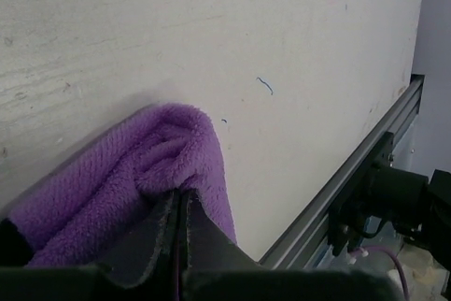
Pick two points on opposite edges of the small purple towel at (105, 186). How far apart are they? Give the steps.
Physical size ~ 7.4 cm
Edges: (24, 199), (223, 169)
Apparent size = sqrt((223 - 24)**2 + (199 - 169)**2) = 201 px
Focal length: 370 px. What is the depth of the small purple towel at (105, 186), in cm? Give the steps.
Depth = focal length * physical size / apparent size = 370 * 7.4 / 201 = 13.6 cm
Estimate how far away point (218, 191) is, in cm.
14.6
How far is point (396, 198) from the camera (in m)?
0.404
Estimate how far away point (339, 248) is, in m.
0.400
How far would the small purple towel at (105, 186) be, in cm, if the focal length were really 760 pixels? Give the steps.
Depth = focal length * physical size / apparent size = 760 * 7.4 / 201 = 28.0 cm
